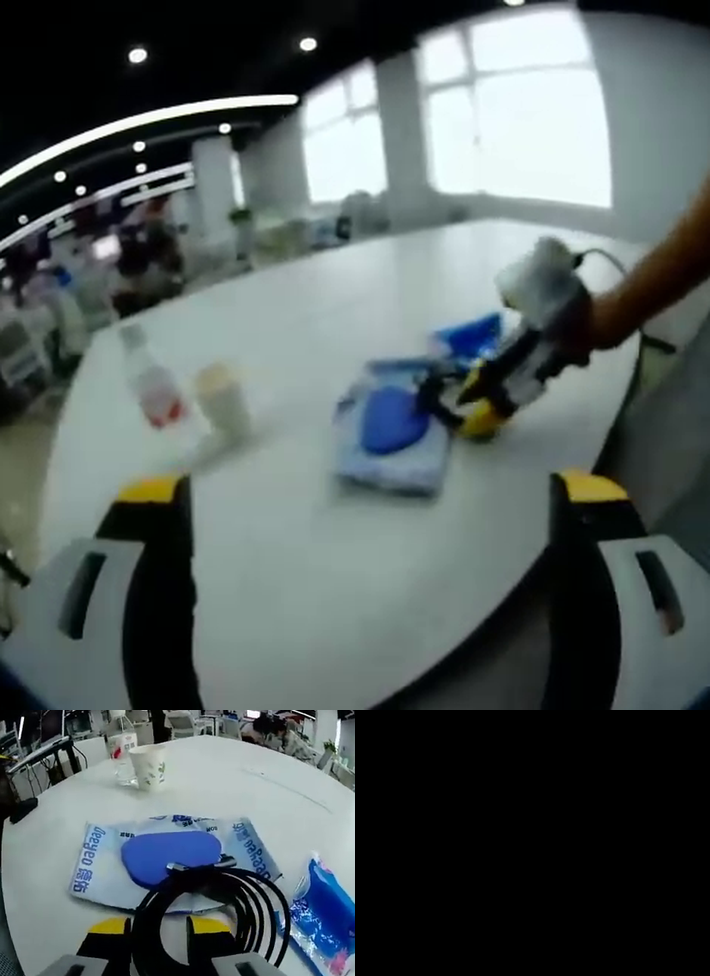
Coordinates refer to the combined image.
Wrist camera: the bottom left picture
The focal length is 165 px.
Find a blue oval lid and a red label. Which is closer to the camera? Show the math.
Blue oval lid: at (167, 855), depth ≈ 17.2 cm
Red label: at (118, 753), depth ≈ 28.2 cm
Compare the depths: 17.2 < 28.2
Closer: blue oval lid
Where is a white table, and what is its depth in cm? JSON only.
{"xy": [233, 788], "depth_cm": 28.9}
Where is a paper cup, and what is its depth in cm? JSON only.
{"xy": [148, 767], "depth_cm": 26.6}
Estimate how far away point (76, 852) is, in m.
0.20
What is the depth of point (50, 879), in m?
0.17
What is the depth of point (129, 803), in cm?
27.9
